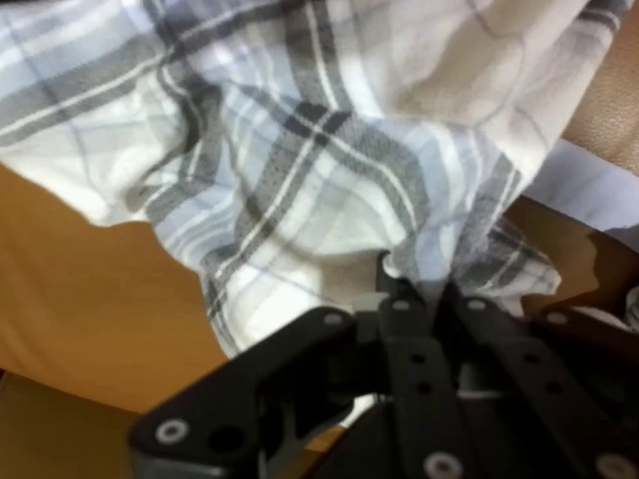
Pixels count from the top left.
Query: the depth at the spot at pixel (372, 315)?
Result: About 0.129 m.
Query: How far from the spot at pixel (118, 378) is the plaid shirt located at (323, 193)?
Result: Just about 0.317 m.
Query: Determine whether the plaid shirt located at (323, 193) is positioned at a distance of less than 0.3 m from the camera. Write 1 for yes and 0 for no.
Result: 1
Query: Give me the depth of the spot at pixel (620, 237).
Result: Maybe 0.254 m.
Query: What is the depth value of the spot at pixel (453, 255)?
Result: The spot at pixel (453, 255) sits about 0.143 m away.
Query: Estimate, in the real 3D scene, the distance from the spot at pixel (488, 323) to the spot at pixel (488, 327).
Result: 0.002 m or so.
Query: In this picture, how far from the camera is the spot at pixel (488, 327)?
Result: Roughly 0.119 m.
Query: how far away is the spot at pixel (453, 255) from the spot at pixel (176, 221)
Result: roughly 0.100 m
